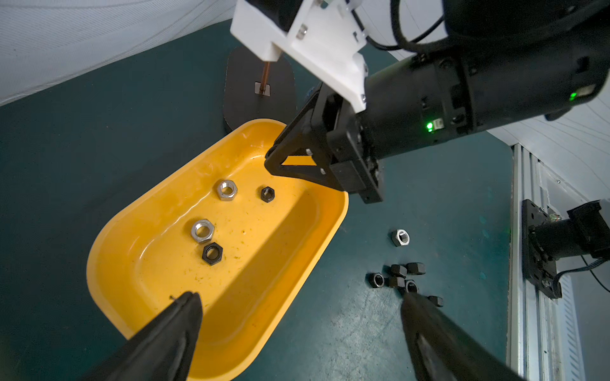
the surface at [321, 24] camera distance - 106 millimetres
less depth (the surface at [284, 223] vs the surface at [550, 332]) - The surface at [284, 223]
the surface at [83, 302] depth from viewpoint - 199 millimetres
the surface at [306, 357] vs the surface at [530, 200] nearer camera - The surface at [306, 357]
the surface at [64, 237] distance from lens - 214 millimetres
